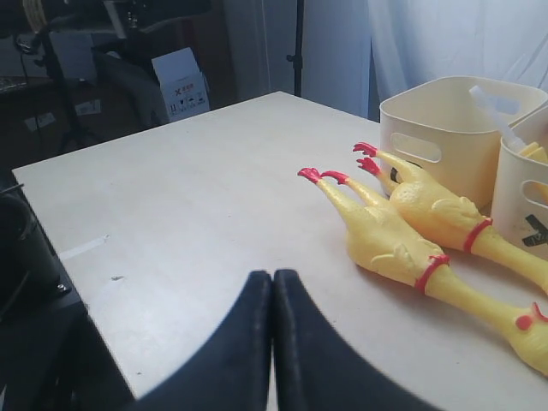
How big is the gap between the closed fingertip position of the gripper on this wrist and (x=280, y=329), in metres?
0.030

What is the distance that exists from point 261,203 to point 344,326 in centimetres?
28.3

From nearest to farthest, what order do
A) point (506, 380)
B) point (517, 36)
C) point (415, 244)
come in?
point (506, 380) < point (415, 244) < point (517, 36)

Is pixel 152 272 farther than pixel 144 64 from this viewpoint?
No

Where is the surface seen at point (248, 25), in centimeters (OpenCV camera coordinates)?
(-11.2, -75.3, 196.2)

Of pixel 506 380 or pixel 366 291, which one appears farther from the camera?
pixel 366 291

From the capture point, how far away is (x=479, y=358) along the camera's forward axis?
0.420 m

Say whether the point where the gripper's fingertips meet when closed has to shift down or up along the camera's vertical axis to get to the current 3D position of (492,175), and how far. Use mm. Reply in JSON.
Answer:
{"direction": "up", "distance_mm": 50}

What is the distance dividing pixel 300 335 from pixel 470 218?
19.36 inches

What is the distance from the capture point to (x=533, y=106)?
67.1 cm

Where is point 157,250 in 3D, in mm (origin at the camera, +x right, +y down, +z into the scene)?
(-166, 89, 605)

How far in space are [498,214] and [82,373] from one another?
0.518m

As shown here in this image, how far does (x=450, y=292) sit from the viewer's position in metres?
0.448

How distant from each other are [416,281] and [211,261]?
10.47 inches

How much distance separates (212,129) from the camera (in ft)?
3.270

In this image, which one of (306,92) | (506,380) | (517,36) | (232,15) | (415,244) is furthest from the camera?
(232,15)

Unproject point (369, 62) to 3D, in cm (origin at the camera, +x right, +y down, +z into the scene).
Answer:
(30.8, -40.2, 135.2)

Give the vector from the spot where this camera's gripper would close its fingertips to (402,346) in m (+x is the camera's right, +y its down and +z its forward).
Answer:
(0.134, 0.131, 0.318)

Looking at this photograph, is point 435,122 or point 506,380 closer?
point 506,380

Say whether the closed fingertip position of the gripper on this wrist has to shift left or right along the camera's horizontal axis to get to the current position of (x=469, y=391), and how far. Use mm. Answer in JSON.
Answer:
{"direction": "right", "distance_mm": 181}

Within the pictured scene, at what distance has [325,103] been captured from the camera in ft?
5.383

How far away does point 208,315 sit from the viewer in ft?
1.615

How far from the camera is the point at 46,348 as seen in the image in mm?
451

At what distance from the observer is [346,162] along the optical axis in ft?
2.633

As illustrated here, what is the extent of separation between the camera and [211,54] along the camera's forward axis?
2028 mm

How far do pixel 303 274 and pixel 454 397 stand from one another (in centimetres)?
21.3

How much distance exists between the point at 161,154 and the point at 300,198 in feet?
1.151
